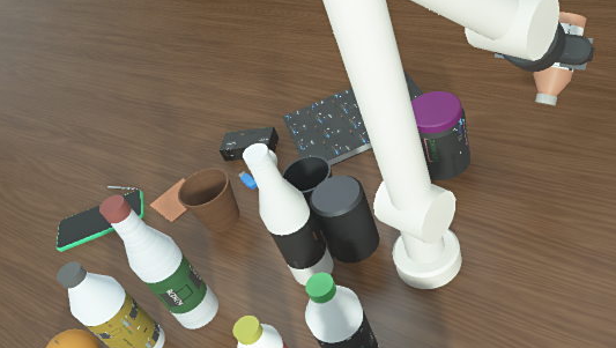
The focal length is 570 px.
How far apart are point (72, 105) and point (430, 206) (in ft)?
3.367

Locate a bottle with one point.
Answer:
(162,266)

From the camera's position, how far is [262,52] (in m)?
1.300

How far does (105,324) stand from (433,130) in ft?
1.639

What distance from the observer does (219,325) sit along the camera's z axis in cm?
79.8

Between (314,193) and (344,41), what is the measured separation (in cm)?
30.0

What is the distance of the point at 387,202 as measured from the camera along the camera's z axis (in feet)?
2.208

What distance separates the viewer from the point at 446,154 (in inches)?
32.21

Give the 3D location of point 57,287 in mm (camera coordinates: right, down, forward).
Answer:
(-405, 184, 955)

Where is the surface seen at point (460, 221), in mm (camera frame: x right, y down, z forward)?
(218, 67, 796)

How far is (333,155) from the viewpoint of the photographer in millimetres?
957

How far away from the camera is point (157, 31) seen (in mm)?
1533

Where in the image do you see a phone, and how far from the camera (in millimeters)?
[93,223], 1031 millimeters

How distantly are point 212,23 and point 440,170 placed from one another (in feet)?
2.808

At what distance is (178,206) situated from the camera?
1004 millimetres

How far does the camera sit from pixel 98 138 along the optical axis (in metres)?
1.245
